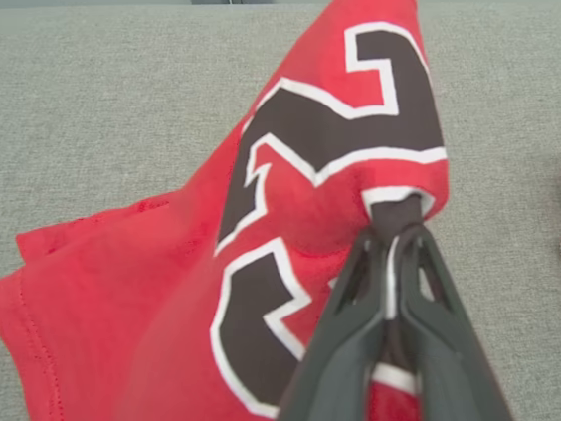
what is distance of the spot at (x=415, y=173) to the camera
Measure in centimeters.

Roughly 9.3 cm.

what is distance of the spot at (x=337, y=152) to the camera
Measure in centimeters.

Roughly 9.9 cm.

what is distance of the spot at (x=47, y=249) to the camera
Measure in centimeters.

Roughly 23.8 cm.

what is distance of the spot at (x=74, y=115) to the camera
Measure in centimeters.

Roughly 32.2 cm.

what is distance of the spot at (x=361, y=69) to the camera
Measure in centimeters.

Roughly 10.6 cm.

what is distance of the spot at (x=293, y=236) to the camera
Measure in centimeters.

Roughly 11.0 cm.

